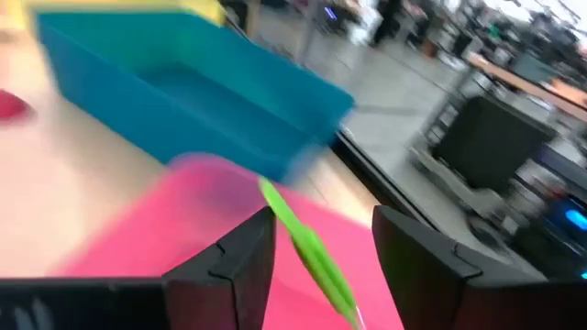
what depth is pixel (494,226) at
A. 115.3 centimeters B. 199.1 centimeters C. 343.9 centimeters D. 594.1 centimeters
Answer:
B
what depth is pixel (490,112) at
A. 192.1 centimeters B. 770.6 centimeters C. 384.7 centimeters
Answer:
A
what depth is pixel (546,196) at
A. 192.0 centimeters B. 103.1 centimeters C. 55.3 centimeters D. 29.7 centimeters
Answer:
A
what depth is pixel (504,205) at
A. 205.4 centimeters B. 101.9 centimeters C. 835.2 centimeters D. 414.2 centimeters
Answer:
A
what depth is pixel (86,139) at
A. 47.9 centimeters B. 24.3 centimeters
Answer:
B
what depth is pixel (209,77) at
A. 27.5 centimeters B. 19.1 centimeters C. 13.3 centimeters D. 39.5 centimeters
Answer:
D
